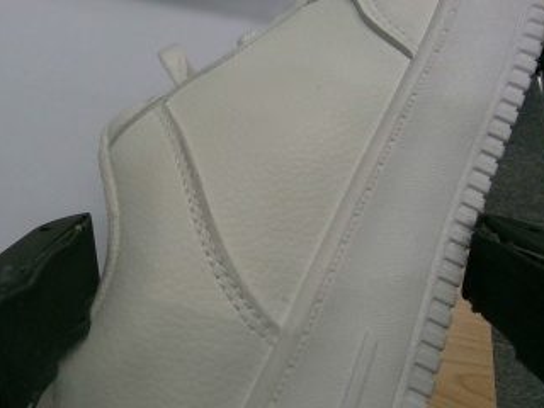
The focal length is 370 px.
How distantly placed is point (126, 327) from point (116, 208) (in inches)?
1.05

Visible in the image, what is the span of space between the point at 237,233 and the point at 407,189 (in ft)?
0.124

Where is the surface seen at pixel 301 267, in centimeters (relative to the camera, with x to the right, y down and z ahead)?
(0.6, 1.3, 7.5)

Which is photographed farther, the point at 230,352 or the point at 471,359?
the point at 471,359

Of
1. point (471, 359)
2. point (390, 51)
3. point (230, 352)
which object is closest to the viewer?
point (230, 352)

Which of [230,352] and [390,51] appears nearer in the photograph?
[230,352]

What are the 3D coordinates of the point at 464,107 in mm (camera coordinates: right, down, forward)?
(44, -22, 87)

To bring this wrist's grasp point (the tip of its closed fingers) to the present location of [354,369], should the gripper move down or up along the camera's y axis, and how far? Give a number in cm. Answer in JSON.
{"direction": "down", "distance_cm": 2.5}

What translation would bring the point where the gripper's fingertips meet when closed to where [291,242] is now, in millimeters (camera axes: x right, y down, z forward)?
(3, 2, -36)

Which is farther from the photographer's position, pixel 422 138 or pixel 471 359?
pixel 471 359

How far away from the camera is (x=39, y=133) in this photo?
18.8 cm

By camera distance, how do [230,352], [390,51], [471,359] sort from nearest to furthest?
[230,352]
[390,51]
[471,359]

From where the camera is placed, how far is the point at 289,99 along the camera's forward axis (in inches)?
3.41

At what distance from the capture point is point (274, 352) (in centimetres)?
7.1

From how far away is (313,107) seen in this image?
0.085 meters

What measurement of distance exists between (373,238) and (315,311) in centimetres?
1.9

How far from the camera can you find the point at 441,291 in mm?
77

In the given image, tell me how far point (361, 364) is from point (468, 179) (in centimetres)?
4.6

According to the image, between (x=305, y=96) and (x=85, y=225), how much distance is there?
0.189ft

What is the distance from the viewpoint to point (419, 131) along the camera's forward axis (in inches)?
3.36

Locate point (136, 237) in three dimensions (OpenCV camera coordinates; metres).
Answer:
(-0.029, 0.007, 0.078)

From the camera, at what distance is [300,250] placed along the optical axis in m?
0.076

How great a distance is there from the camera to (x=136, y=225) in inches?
3.12

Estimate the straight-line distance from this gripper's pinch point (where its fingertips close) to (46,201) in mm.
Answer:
127

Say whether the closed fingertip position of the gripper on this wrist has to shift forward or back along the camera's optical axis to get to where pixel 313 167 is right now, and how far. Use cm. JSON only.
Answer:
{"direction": "back", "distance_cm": 3.2}

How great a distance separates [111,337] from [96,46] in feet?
0.672

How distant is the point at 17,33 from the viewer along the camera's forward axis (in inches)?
8.47
